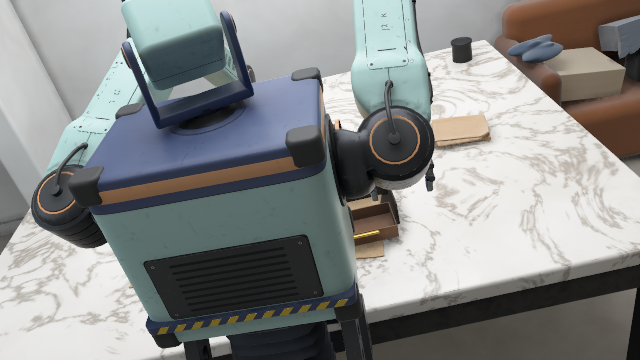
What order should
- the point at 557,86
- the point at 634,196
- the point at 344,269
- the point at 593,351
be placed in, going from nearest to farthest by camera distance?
the point at 344,269
the point at 634,196
the point at 593,351
the point at 557,86

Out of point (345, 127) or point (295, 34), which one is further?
point (295, 34)

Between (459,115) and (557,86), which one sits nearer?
(459,115)

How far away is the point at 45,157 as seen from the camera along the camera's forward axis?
2.68m

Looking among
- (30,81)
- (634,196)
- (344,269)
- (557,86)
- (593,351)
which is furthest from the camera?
(30,81)

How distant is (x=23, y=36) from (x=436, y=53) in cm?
206.7

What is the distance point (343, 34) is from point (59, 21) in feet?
4.84

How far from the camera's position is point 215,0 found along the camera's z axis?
9.087ft

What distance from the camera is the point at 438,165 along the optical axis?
1686 millimetres

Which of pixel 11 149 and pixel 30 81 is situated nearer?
pixel 11 149

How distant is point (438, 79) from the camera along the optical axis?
2.20m

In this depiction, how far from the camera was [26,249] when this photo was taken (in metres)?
1.79

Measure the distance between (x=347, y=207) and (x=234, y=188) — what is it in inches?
10.49

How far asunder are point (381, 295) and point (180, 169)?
0.81 metres

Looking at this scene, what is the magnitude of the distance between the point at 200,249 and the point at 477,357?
62.30 inches

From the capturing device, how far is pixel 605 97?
2.62 metres

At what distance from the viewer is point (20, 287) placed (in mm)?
1617

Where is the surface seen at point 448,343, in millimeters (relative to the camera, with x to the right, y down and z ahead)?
(483, 615, 2016)

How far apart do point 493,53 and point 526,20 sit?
632 millimetres

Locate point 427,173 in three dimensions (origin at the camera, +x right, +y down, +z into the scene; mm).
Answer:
(225, -14, 1124)

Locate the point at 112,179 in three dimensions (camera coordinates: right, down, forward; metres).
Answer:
(-0.228, -0.001, 0.590)

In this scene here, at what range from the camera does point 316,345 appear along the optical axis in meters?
0.82

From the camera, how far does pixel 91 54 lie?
9.384 ft
